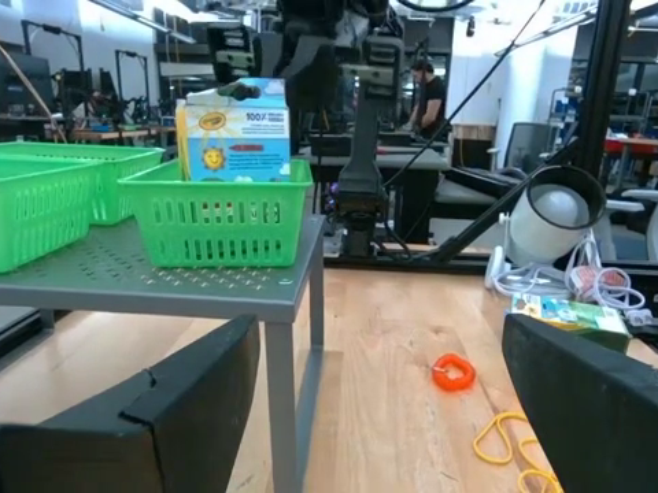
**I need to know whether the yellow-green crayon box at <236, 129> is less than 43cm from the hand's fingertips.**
yes

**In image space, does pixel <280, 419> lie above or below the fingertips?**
below

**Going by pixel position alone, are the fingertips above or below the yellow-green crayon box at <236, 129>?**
below

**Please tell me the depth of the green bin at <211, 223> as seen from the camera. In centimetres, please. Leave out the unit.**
27.9

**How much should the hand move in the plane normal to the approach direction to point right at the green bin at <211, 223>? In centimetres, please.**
9.3 left and 2.4 down

